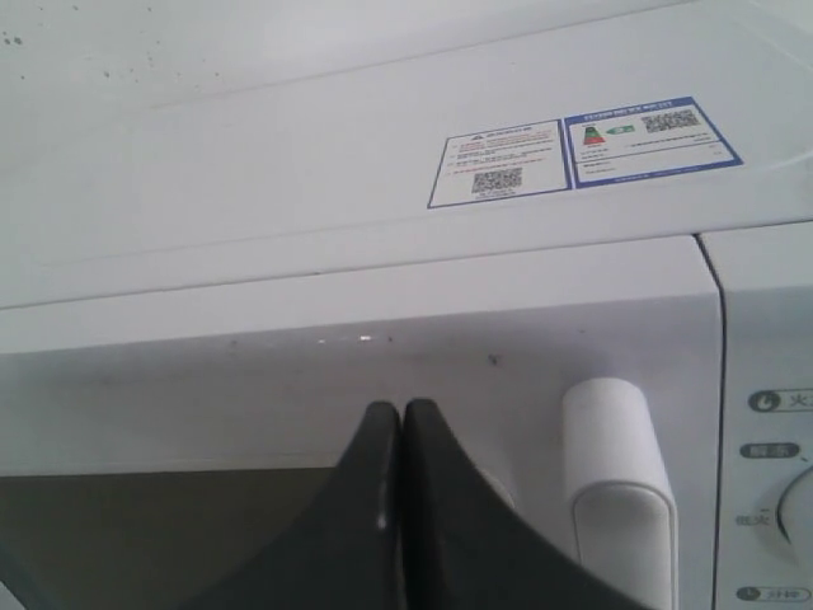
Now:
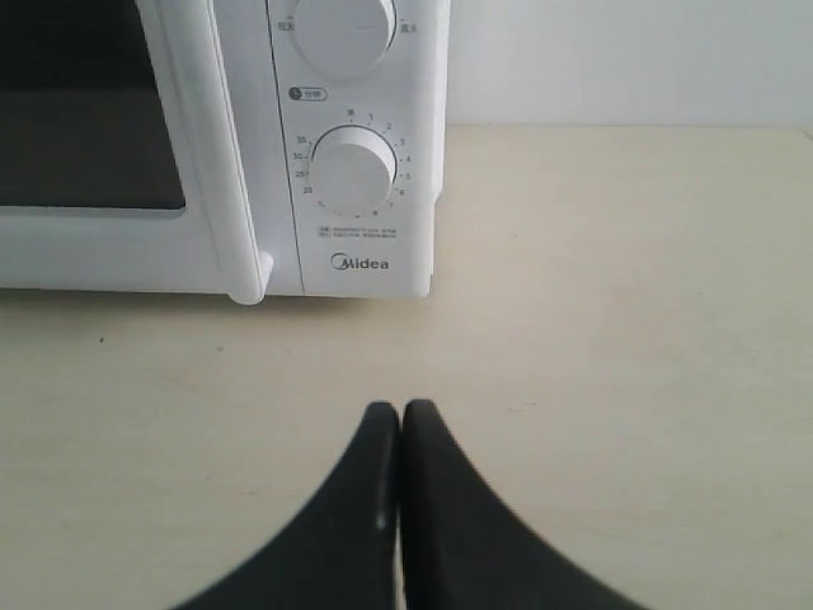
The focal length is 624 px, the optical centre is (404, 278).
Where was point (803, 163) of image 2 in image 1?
out of view
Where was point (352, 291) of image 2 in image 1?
out of view
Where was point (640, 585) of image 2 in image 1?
out of view
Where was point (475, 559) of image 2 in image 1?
on the gripper
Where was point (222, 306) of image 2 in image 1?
out of view
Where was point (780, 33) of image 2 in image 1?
out of view
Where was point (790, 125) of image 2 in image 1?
out of view
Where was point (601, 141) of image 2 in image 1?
out of view
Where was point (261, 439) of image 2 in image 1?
out of view
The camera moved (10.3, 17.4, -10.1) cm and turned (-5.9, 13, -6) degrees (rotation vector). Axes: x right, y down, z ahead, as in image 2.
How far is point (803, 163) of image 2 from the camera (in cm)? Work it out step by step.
Same point in image 1: out of view, so can't triangulate
Estimated depth ≈ 60.3 cm
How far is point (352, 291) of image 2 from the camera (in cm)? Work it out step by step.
Same point in image 1: out of view, so can't triangulate
Estimated depth ≈ 40.2 cm
